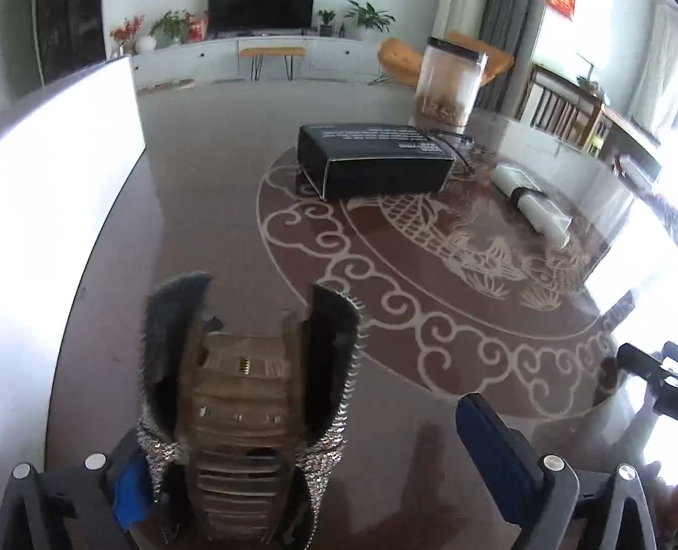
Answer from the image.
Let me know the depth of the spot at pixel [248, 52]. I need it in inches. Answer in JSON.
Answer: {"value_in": 73.3}
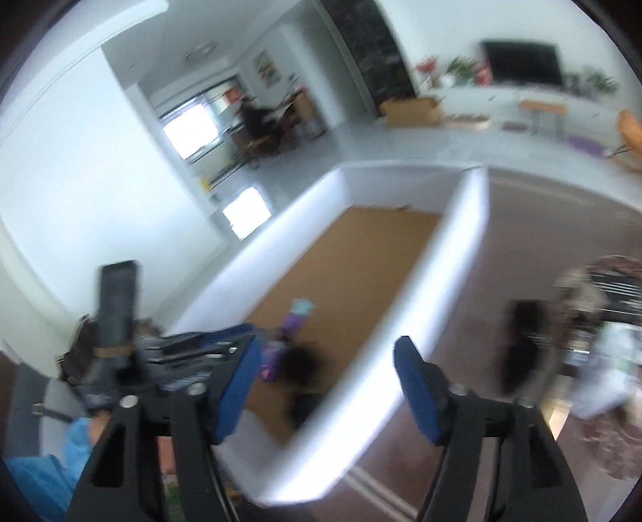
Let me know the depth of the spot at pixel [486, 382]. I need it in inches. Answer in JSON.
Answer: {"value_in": 7.9}
